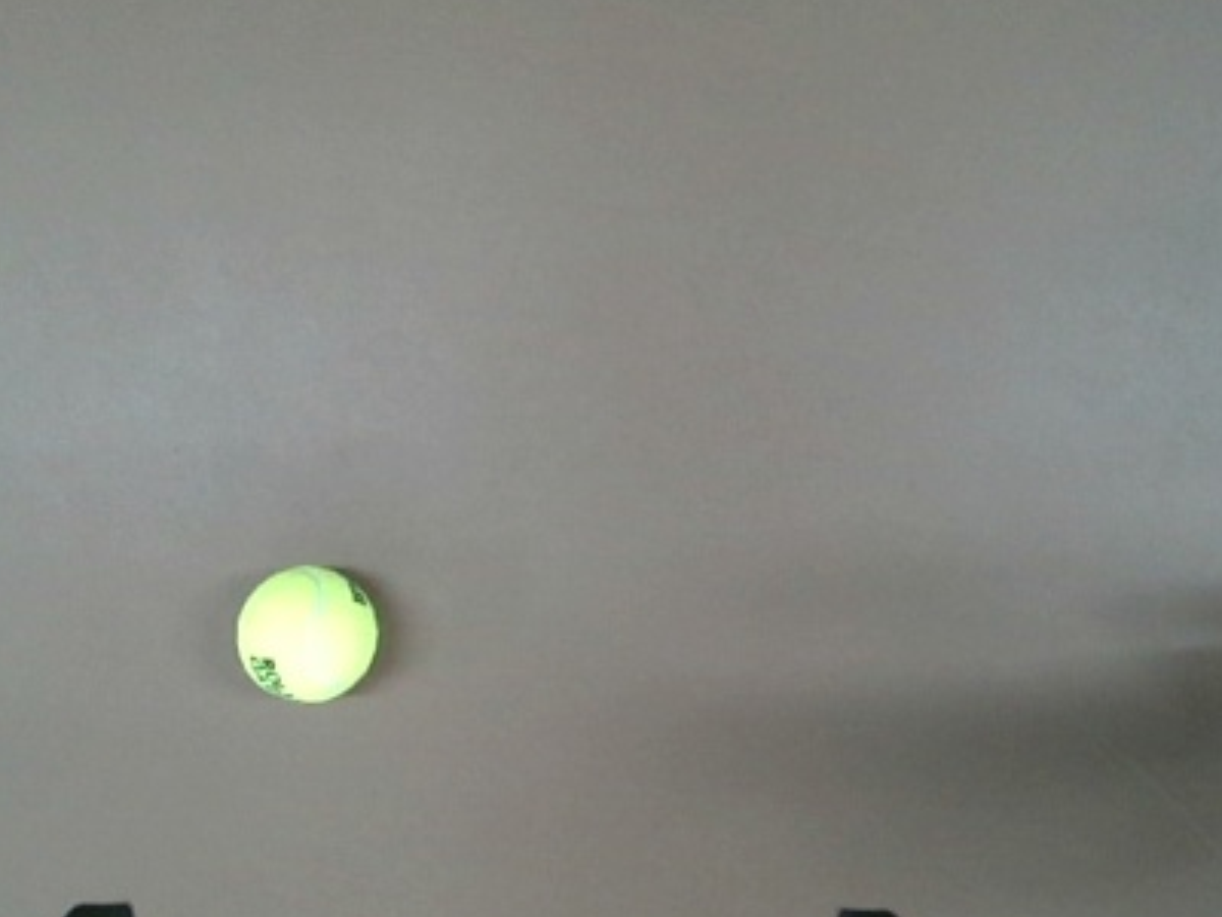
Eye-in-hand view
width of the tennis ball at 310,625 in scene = 6.6 centimetres
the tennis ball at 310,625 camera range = 56.7 centimetres
